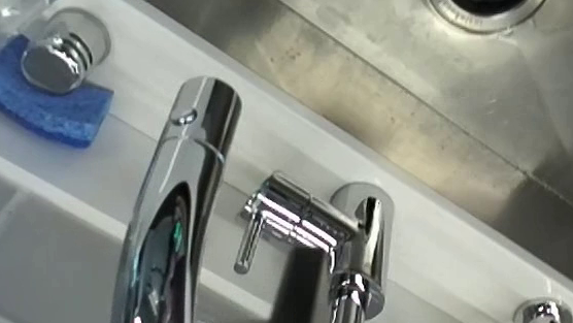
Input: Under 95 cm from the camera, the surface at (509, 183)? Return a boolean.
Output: true
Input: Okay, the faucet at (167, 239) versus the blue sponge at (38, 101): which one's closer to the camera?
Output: the faucet
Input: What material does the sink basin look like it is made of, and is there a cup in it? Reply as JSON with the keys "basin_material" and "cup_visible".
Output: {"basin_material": "metal", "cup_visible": false}
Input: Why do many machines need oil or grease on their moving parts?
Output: Oil or grease reduces friction, so the parts move smoothly and wear out more slowly.
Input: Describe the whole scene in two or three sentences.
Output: The photo looks down at a tilted angle on a metal sink with a white ledge along its edge. Shiny chrome tap fittings stand in the middle, and a blue sponge lies at the left beside a round metal-topped object. Part of a drain shows at the top right, and a dark, blurry shape sits near the bottom.
